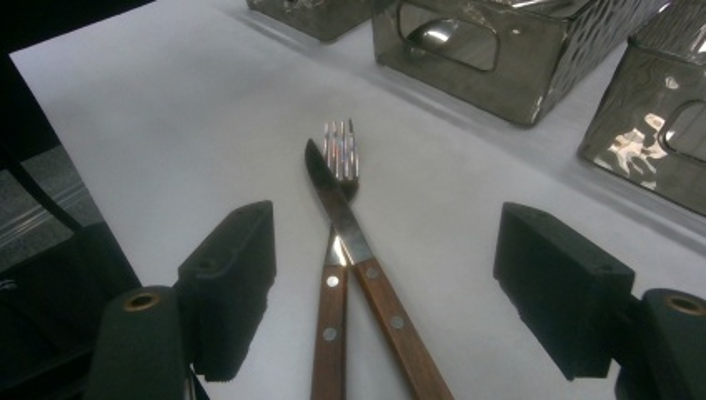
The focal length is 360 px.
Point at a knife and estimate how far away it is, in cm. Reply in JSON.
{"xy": [350, 232], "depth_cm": 20.1}
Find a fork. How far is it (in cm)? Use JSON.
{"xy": [337, 167], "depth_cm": 24.3}
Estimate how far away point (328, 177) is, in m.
0.23
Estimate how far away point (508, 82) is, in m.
0.23
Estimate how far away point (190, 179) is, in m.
0.25
